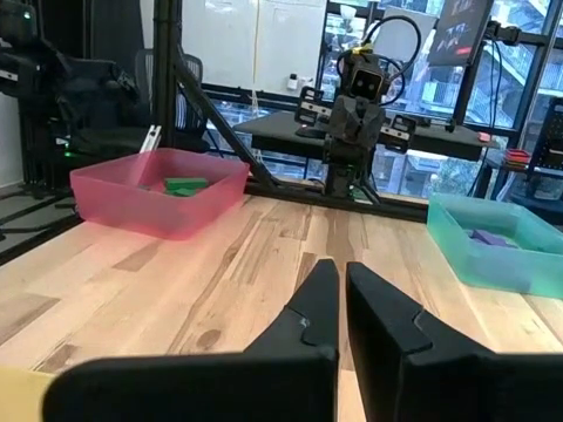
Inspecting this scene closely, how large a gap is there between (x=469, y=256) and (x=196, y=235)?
387 millimetres

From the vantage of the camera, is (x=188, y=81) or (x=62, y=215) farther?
(x=188, y=81)

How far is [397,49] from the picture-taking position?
10.063 ft

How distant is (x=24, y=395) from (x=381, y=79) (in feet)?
1.771

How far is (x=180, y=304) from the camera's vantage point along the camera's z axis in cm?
40.6

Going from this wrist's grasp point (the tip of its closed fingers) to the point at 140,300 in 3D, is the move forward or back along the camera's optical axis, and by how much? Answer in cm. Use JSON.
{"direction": "forward", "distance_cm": 29.6}

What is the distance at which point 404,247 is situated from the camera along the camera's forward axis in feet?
1.998

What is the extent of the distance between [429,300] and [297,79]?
2988 millimetres

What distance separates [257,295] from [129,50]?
113.91 inches

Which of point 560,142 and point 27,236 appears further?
point 560,142

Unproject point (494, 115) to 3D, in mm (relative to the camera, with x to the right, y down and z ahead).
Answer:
(1960, -881, 3325)

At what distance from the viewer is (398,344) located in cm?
6.2

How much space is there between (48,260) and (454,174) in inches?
122.64

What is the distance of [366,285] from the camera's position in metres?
0.086

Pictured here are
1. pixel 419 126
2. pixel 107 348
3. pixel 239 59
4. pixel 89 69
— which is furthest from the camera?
pixel 239 59

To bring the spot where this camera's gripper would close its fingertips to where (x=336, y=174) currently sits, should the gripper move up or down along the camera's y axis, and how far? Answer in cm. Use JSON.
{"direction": "up", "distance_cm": 9.2}

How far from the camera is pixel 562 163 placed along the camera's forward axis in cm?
202.3

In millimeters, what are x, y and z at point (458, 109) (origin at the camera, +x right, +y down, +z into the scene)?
(700, -402, 1446)

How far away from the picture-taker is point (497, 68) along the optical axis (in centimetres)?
328.0

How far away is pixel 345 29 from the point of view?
3.184 metres

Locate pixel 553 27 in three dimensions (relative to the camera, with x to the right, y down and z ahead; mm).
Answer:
(2393, -1622, 3123)

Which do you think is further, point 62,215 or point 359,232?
point 359,232

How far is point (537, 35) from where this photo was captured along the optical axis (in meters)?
3.190

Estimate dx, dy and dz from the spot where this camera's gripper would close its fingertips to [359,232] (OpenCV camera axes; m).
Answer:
(0.116, 0.019, 0.547)

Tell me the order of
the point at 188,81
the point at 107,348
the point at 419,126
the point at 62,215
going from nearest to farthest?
the point at 107,348 < the point at 62,215 < the point at 188,81 < the point at 419,126

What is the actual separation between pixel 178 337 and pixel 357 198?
504 mm

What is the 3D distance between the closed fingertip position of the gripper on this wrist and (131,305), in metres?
0.342
